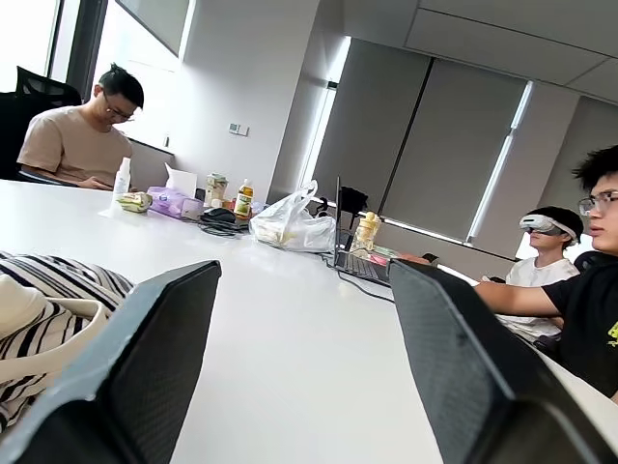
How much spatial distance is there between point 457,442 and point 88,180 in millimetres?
1631

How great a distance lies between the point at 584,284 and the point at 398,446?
33.92 inches

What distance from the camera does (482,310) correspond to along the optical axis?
64 mm

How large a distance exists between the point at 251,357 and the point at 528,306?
2.975 feet

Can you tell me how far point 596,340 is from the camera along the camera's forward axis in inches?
26.95

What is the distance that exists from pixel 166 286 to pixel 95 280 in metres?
0.163

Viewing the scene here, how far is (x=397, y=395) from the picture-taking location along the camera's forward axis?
0.902ft

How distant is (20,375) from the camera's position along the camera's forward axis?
120 mm

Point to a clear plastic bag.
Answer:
(290, 226)

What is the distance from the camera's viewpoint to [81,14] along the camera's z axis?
1.503m

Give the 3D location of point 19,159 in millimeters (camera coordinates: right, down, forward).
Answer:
(-1122, -350, 1129)

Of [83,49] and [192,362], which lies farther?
[83,49]

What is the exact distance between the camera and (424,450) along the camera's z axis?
0.215 meters

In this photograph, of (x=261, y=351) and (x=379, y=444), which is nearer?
(x=379, y=444)

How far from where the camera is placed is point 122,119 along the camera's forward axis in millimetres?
1312

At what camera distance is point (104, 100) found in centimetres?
122.9

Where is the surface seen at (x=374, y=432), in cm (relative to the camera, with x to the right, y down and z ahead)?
(4.9, 13.4, 21.6)

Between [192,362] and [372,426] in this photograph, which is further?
[372,426]
